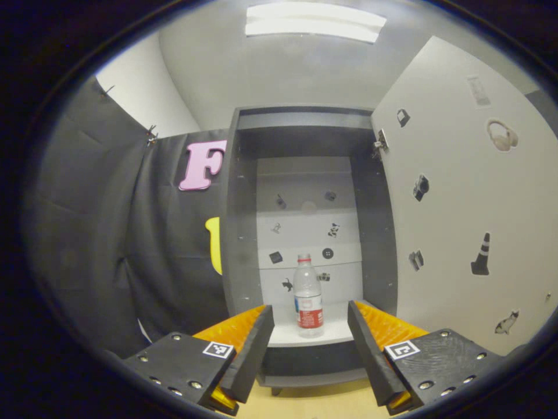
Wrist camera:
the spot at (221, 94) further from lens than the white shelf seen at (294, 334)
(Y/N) Y
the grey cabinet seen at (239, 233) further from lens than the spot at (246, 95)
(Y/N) N
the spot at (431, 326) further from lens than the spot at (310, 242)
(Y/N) N
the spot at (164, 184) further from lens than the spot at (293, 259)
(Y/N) Y
